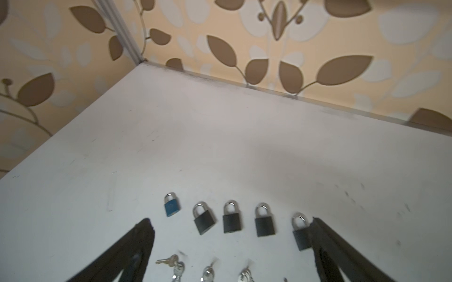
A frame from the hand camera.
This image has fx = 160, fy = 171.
- Teleop here, how wide is the black padlock at (264, 221) so I can set the jaws, in mm? Number only.
= 32
- Distance, the black padlock at (264, 221) to the blue padlock at (171, 206), in mm? Number only.
= 186
- How much distance separates the camera from the black padlock at (264, 221), in mm? Number only.
= 290
- nearer the camera? the blue padlock at (171, 206) or the key at (171, 260)
= key
